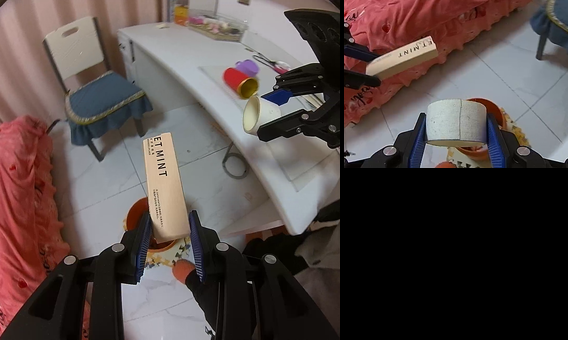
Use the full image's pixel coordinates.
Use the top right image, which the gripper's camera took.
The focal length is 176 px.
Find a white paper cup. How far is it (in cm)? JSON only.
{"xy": [456, 123], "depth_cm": 9.9}
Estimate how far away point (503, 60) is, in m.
1.123
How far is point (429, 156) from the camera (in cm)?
90.7
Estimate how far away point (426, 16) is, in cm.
83.8
